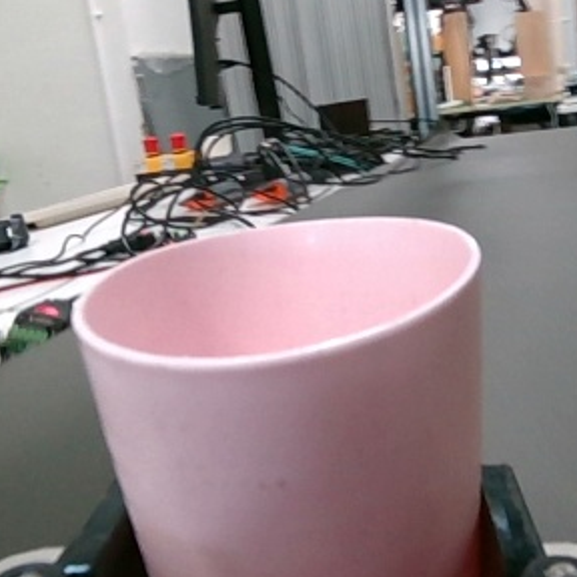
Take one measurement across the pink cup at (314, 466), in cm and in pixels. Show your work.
Real size ≈ 5.5 cm
Edges: (117, 466), (477, 466)
Size in pixels = 477 - 117 = 360 px
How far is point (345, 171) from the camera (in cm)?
128.6
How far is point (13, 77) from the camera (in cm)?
263.1
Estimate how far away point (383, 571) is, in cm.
11.1
